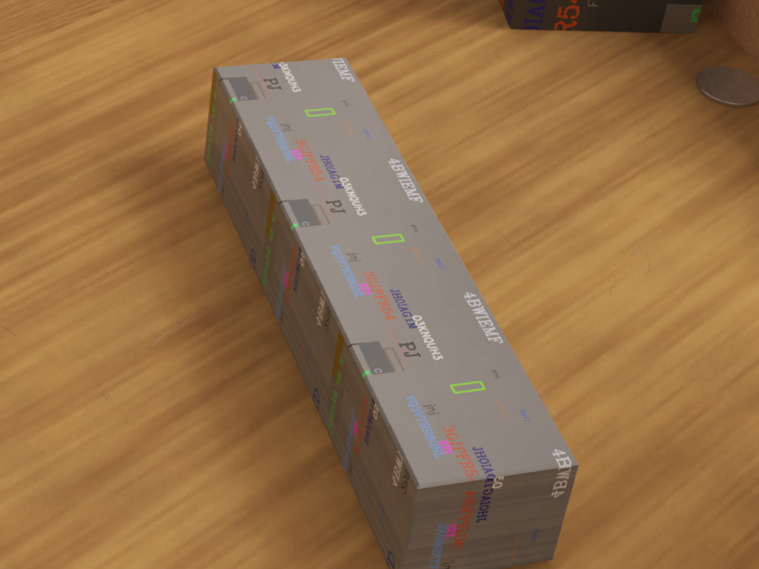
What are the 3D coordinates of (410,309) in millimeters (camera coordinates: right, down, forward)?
(9, 7, 572)

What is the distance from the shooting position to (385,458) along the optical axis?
538 millimetres

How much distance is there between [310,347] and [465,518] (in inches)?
3.29

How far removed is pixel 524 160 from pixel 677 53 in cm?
10.5

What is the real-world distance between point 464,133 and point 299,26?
84 mm

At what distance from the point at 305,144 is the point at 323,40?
0.422 feet

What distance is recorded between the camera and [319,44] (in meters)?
0.745

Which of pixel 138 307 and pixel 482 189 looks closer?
pixel 138 307

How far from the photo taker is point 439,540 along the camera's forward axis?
53.4cm

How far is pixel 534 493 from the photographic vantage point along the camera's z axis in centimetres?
53.4

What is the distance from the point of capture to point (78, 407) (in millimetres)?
578

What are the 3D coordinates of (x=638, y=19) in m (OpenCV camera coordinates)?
(0.100, -0.102, 0.779)

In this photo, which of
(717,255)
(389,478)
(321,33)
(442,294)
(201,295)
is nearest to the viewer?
(389,478)

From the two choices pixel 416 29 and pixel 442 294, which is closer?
pixel 442 294

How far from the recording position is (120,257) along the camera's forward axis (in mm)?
633

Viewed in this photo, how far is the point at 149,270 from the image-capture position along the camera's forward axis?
0.630 meters

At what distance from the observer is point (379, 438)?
54.1 centimetres
